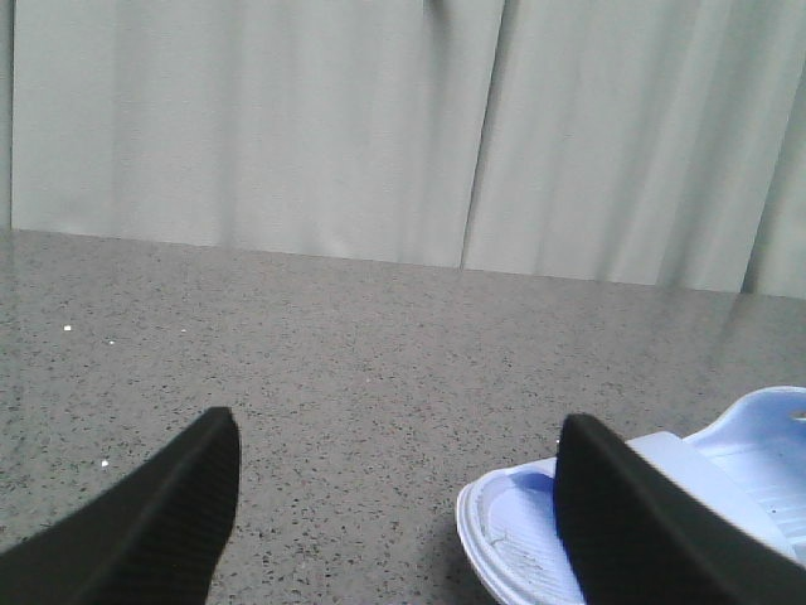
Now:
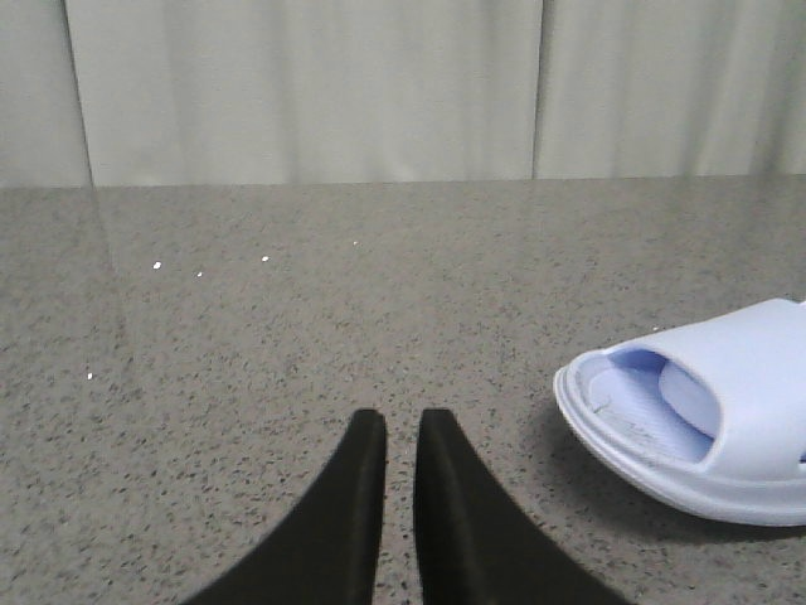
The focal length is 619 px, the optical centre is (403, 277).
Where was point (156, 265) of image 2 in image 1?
[66, 328]
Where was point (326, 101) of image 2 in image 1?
[268, 171]
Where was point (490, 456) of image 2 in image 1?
[387, 576]
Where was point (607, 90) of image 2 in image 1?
[535, 194]
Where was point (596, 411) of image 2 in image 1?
[492, 543]
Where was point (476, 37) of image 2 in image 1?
[419, 131]
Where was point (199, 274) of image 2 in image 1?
[111, 342]
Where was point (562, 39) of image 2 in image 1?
[498, 144]
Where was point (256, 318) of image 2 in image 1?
[165, 399]
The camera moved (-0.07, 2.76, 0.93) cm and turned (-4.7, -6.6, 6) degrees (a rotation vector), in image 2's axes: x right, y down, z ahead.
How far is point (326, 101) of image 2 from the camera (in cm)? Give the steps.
Same point in image 1: (268, 171)
Lens distortion: small
With the camera's turn undone = (268, 171) rotated by (4.7, 6.6, -6) degrees = (327, 132)
Parallax in y = 132 - 101 = 31 px
Pixels from centre = 132 - 277 = -145 px
Depth = (focal length * move down - pixels from centre * move ahead) / parallax = (619 * 2.76 - (-145) * 0.93) / 31 = (1708.44 - (-134.85)) / 31 = 1843.29 / 31 = 59.5 cm
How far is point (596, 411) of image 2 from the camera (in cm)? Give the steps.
Same point in image 1: (492, 543)
Lens distortion: small
With the camera's turn undone = (492, 543) rotated by (4.7, 6.6, -6) degrees = (587, 476)
Parallax in y = 476 - 411 = 65 px
Pixels from centre = 476 - 277 = 199 px
Depth = (focal length * move down - pixels from centre * move ahead) / parallax = (619 * 2.76 - 199 * 0.93) / 65 = (1708.44 - 185.07) / 65 = 1523.37 / 65 = 23.4 cm
